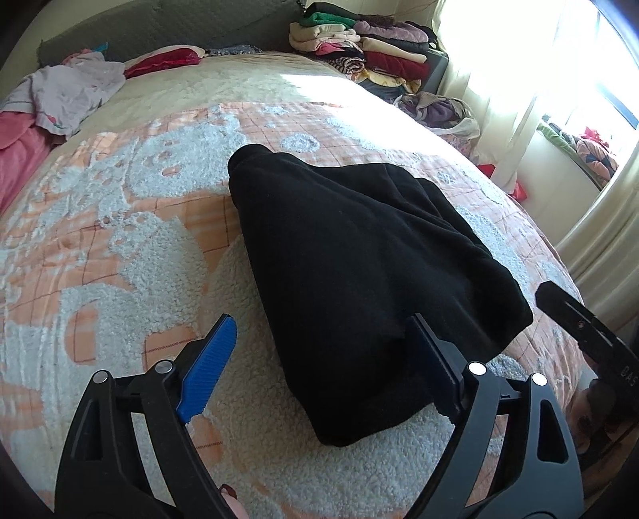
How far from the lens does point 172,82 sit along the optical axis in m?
0.61

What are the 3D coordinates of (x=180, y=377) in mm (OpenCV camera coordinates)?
(-46, 41, 65)

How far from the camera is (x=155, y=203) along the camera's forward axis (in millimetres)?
227

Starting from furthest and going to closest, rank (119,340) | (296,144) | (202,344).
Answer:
(296,144), (119,340), (202,344)

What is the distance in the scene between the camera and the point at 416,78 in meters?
1.29

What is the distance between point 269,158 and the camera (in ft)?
0.68

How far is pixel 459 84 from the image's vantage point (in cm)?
122.4

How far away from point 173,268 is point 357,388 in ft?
0.56

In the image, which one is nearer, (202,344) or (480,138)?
(202,344)

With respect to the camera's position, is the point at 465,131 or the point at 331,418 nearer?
the point at 331,418

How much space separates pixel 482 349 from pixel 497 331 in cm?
2.5

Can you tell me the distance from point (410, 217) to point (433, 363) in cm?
13.0

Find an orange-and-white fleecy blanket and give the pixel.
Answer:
[100,239]

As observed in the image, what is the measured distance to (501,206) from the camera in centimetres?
35.7

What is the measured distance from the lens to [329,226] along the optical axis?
0.16 metres

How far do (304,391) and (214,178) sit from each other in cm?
25.3

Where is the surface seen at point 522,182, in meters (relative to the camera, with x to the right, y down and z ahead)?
(1.271, -0.452, 1.094)

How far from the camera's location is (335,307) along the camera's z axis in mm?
126
